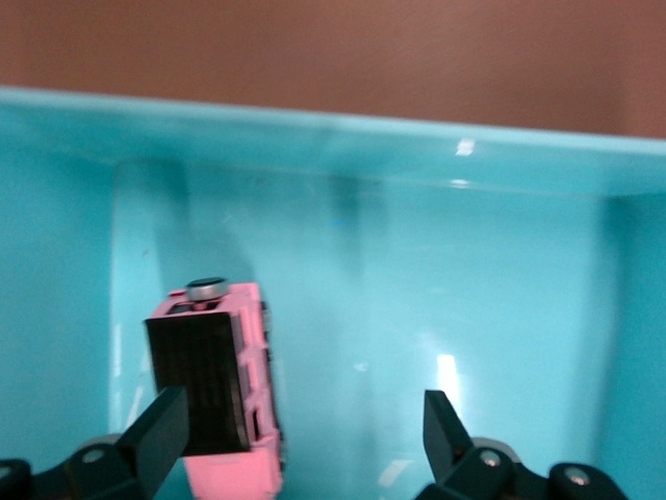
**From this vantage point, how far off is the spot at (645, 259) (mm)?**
Looks like 213 mm.

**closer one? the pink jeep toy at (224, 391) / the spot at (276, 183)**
The pink jeep toy at (224, 391).

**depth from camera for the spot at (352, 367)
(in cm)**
It's about 23.5 cm away.

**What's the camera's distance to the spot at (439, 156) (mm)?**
It's roughly 173 mm from the lens.

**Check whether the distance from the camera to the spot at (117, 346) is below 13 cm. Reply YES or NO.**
NO

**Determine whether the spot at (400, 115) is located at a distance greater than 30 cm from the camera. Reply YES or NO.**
NO

